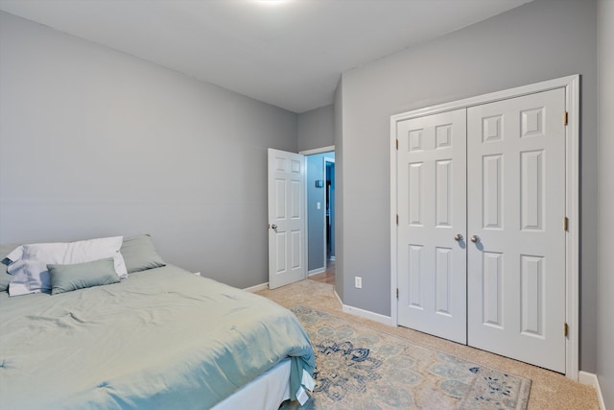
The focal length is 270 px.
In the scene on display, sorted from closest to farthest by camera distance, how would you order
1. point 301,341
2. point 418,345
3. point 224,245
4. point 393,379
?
1. point 301,341
2. point 393,379
3. point 418,345
4. point 224,245

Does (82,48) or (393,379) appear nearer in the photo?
(393,379)

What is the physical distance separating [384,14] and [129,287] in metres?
2.79

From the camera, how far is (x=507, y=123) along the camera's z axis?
6.78 ft

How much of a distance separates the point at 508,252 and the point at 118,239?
322 centimetres

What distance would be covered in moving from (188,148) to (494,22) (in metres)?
3.11

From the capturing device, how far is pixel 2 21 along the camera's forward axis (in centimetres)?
204

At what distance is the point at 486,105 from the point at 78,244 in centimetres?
343

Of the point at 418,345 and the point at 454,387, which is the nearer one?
the point at 454,387

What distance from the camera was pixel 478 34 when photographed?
2.20 m

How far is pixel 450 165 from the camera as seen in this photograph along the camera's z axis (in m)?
2.33

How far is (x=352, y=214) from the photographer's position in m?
2.98

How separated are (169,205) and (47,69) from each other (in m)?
1.48

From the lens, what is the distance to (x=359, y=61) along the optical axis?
2.81m

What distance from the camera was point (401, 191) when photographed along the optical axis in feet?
8.55

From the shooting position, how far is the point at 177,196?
9.92 ft

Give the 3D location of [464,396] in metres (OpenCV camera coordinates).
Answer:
(0.98, 1.19, 1.68)

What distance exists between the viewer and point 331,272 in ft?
16.1

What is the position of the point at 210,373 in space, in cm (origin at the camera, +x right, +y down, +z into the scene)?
(-41, 73, 116)

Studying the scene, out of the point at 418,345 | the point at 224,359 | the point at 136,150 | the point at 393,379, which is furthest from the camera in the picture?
the point at 136,150

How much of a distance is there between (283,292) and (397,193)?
6.91ft

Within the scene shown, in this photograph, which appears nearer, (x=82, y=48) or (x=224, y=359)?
(x=224, y=359)

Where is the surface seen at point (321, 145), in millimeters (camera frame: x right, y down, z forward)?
(228, -910, 4125)
